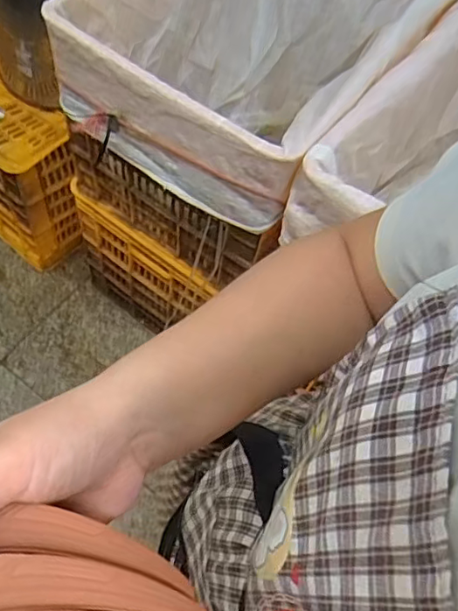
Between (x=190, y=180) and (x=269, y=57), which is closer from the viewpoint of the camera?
(x=190, y=180)

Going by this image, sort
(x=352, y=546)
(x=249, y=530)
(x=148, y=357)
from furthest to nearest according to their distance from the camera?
(x=249, y=530) → (x=148, y=357) → (x=352, y=546)

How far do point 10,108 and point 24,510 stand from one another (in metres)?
1.354

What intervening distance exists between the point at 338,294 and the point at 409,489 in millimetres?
156

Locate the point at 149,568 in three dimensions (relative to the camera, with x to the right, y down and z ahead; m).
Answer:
(-0.031, 0.100, 0.210)

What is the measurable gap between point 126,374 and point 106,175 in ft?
2.950

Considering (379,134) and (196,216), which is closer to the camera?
(379,134)

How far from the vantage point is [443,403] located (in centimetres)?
19.6

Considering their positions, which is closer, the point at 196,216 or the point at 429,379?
the point at 429,379

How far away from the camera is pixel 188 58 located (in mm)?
1235

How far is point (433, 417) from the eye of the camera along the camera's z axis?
0.197 meters

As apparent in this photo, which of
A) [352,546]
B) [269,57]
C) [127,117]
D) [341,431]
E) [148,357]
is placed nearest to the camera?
[352,546]

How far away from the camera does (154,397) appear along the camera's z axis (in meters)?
0.257

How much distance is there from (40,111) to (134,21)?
16.58 inches

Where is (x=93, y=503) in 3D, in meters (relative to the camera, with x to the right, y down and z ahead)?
(-0.061, 0.089, 0.248)

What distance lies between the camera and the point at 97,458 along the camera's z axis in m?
0.231

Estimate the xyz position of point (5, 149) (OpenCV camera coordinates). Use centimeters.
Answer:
(-50.6, -35.3, 124.5)

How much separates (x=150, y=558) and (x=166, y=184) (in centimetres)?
79.2

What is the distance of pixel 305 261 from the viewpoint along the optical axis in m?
0.348

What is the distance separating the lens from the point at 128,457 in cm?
25.2

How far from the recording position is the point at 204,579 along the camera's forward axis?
1.325 feet

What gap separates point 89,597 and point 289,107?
1264 mm

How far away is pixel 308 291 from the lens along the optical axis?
0.328 m
